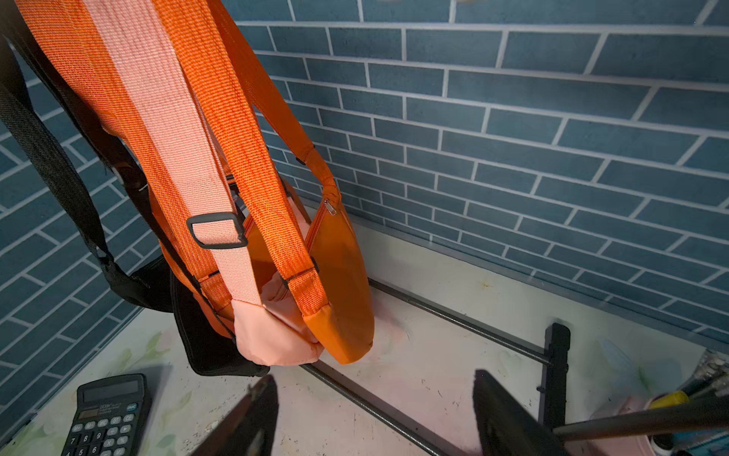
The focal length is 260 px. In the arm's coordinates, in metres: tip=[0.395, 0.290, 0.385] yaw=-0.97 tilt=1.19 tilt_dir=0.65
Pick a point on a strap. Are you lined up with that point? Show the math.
Strap: at (185, 16)
Where the gripper would land if lowered vertically: (397, 455)
Error right in the image ≈ -0.093 m
Error up in the image ≈ 0.149 m
Image right, in the arm's axes = (cos(yaw), sin(yaw)) = (cos(-0.97), sin(-0.97)) = (0.565, -0.825)
Image up, in the arm's axes = (-sin(yaw), cos(yaw)) = (0.825, 0.565)
Move = error right × image right + error up × image up = -0.093 × (0.565, -0.825) + 0.149 × (0.825, 0.565) = (0.070, 0.161) m
Target = tip + move = (0.395, 0.290) + (0.070, 0.161) = (0.465, 0.451) m
Length of the move = √(0.070² + 0.161²) = 0.176 m
Lined up (within 0.02 m)? 0.176 ≥ 0.02, so no
